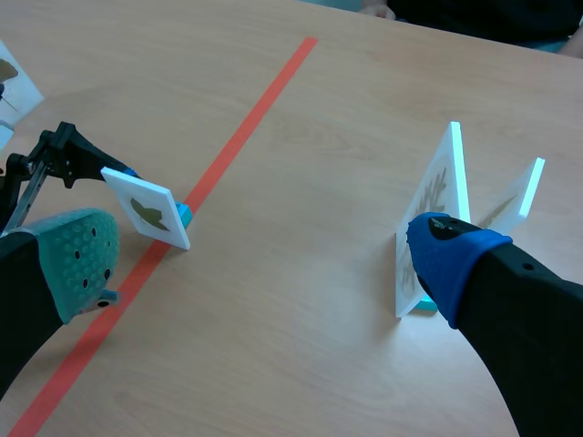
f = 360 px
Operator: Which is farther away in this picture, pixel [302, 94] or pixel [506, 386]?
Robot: pixel [302, 94]
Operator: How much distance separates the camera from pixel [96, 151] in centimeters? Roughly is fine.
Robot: 31 cm
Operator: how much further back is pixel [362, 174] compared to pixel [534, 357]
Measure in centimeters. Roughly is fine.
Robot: 34 cm
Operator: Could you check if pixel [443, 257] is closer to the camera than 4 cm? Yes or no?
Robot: no
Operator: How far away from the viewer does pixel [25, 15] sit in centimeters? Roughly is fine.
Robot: 61 cm
